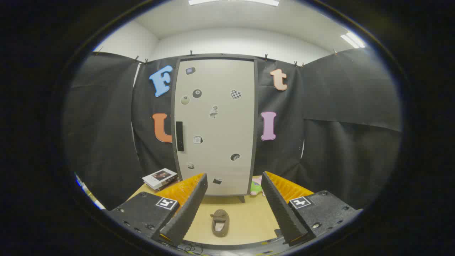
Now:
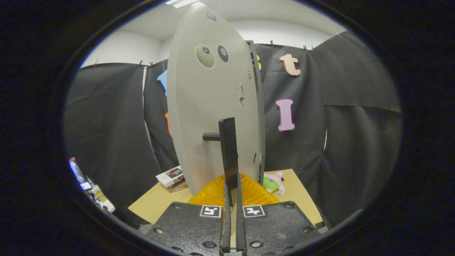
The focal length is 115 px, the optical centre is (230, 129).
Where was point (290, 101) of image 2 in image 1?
[274, 114]
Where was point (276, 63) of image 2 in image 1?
[266, 77]
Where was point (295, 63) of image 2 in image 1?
[283, 78]
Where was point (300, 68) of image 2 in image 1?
[287, 83]
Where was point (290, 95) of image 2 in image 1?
[275, 108]
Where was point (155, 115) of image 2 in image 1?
[142, 115]
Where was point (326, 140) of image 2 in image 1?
[303, 150]
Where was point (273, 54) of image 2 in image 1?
[265, 68]
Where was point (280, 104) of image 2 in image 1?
[265, 116]
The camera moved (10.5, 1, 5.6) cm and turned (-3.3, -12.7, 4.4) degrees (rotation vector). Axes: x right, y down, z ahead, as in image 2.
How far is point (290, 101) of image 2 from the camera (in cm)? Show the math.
Match in image 1: (274, 114)
Lens distortion: too large to triangulate
Estimated depth ~ 87.7 cm
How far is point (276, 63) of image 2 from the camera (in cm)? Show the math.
Match in image 1: (266, 77)
Lens distortion: too large to triangulate
Estimated depth ~ 84.9 cm
